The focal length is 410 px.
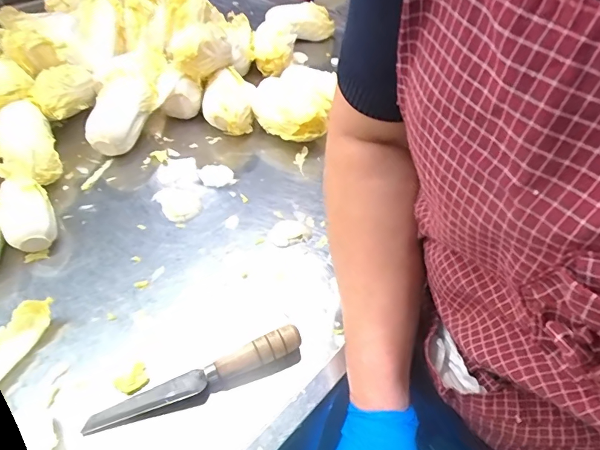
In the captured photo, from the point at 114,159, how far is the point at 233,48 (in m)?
0.283

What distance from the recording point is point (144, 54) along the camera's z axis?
2.299 ft

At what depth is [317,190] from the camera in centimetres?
56.9

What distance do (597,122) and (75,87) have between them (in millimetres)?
659

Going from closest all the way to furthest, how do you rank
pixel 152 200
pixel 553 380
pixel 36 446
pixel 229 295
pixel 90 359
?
pixel 553 380 < pixel 36 446 < pixel 90 359 < pixel 229 295 < pixel 152 200

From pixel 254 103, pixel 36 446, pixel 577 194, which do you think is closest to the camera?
pixel 577 194

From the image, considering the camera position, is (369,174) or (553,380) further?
(369,174)

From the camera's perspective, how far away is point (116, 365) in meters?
0.381

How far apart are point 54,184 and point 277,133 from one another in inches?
12.46

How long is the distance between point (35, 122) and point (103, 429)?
1.368ft

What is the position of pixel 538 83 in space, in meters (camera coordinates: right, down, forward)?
(0.087, -0.051, 0.154)

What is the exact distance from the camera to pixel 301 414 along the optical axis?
33.7 cm

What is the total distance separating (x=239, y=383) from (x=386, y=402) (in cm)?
13.7

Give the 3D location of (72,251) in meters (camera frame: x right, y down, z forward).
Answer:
(-0.270, 0.032, 0.477)

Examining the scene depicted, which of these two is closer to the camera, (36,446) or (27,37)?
(36,446)

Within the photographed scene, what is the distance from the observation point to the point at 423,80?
20.6 cm

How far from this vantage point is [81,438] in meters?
0.330

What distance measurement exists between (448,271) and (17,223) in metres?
0.458

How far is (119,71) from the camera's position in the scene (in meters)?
0.591

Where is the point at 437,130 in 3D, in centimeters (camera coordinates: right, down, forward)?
(6.7, -4.6, 20.4)

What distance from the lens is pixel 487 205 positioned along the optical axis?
0.192m

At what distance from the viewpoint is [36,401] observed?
1.146 ft

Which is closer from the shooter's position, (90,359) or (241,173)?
(90,359)
